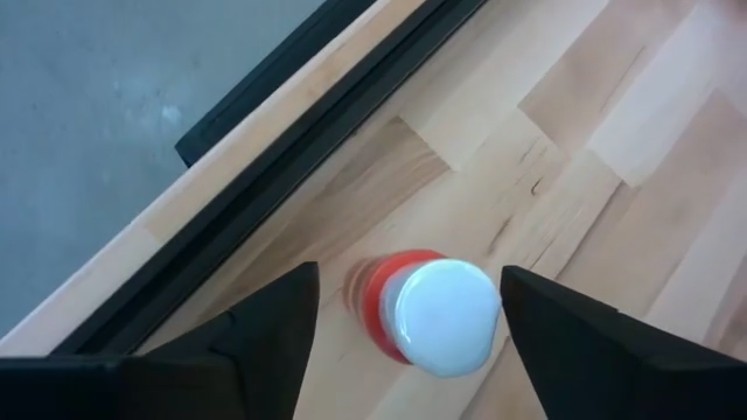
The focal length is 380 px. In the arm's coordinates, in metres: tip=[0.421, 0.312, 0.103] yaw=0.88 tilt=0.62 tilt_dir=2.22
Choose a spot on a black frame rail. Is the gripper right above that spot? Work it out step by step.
Black frame rail: pixel (292, 175)
Where the gripper would land: (411, 279)
Offset right in the picture ≈ -0.040 m
Offset up in the picture ≈ 0.050 m
Picture right, in the arm's axes = (cos(yaw), sin(yaw)) = (cos(0.88), sin(0.88)) = (0.637, 0.771)
Picture up, in the arm's axes = (-sin(yaw), cos(yaw)) = (-0.771, 0.637)
Move = offset right · picture right + offset up · picture up = -0.040 · (0.637, 0.771) + 0.050 · (-0.771, 0.637) = (-0.064, 0.001) m
Goal = tip + move = (0.421, 0.312) + (-0.064, 0.001) = (0.357, 0.313) m
Length of the move = √((-0.064)² + 0.001²) = 0.064 m
Lined up (within 0.02 m)? 0.064 ≥ 0.02, so no
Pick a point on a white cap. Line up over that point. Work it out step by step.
White cap: pixel (432, 317)
Where the gripper would land: (411, 279)
Offset right in the picture ≈ -0.001 m
Offset up in the picture ≈ -0.010 m
Picture right, in the arm's axes = (cos(yaw), sin(yaw)) = (cos(0.88), sin(0.88)) = (0.637, 0.771)
Picture up, in the arm's axes = (-sin(yaw), cos(yaw)) = (-0.771, 0.637)
Move = offset right · picture right + offset up · picture up = -0.001 · (0.637, 0.771) + (-0.010) · (-0.771, 0.637) = (0.007, -0.007) m
Goal = tip + move = (0.421, 0.312) + (0.007, -0.007) = (0.428, 0.305) m
Length of the move = √(0.007² + (-0.007)²) = 0.010 m
Lined up before moving (within 0.02 m)? 0.010 < 0.02, so yes
